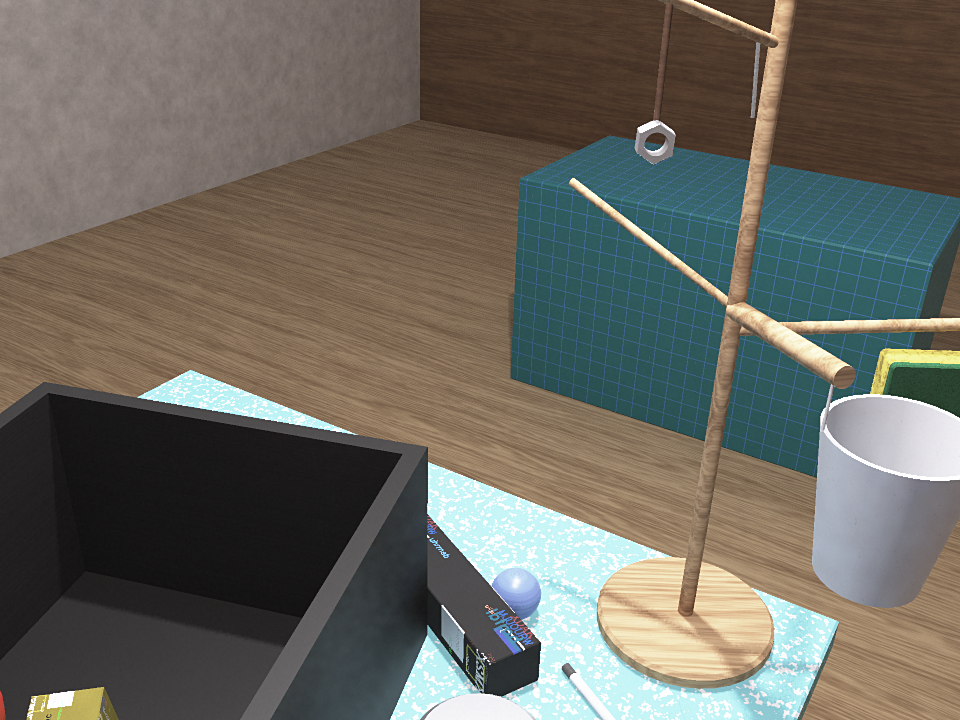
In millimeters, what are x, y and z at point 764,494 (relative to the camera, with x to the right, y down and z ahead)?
(594, 281, 2015)

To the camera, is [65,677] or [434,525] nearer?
[65,677]

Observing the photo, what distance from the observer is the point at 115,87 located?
10.538 ft

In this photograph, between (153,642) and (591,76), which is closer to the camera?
(153,642)

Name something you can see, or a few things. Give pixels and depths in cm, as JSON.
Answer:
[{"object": "box", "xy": [477, 622], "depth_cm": 69.5}, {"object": "ball", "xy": [518, 590], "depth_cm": 73.0}]

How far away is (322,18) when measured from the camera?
12.954ft

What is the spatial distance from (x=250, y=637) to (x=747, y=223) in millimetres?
464

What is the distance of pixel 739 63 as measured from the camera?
3.78 metres

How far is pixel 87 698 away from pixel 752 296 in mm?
1666

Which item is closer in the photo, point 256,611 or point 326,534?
point 326,534

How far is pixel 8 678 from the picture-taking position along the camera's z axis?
68.2 cm

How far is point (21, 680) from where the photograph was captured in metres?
0.68

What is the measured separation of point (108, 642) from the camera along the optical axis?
715 millimetres

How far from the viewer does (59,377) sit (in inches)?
93.34

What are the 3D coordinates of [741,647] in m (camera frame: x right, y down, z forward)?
(0.193, 0.212, 0.713)

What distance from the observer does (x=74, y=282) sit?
2879 mm

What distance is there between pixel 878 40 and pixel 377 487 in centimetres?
342.2

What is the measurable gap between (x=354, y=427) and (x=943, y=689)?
1.28m
